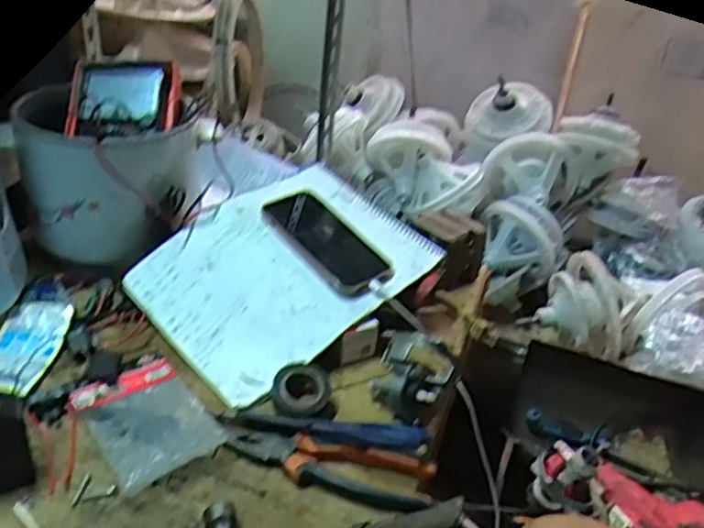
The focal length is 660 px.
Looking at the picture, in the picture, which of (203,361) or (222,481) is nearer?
(222,481)

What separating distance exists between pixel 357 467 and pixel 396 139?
62.1 centimetres

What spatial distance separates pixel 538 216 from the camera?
1.040 meters

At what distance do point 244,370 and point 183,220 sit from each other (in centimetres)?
20.8

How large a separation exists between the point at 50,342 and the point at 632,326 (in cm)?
75.8

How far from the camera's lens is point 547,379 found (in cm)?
98.0

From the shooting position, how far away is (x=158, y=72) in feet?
2.713

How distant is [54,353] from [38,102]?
321mm

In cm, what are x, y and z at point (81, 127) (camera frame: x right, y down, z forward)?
(-32.5, -16.4, 79.4)

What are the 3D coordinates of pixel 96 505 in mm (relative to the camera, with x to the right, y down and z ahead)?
(-209, 198, 541)

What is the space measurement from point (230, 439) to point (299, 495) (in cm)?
8.4

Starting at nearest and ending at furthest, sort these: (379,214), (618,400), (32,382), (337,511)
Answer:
(337,511), (32,382), (379,214), (618,400)

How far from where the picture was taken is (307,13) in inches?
51.99

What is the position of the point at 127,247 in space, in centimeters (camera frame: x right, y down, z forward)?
(-26.5, -2.0, 78.0)

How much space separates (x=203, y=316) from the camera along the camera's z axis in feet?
2.362

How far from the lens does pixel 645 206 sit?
3.585 feet

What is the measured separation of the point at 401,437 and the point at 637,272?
2.090 feet

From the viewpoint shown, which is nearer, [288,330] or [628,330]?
[288,330]

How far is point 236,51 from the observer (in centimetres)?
120.4

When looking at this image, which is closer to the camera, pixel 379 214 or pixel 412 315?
pixel 412 315

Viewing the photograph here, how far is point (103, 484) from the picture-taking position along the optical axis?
1.819 feet

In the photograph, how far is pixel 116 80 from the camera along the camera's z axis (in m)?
0.830

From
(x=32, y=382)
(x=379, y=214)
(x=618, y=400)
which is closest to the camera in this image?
(x=32, y=382)
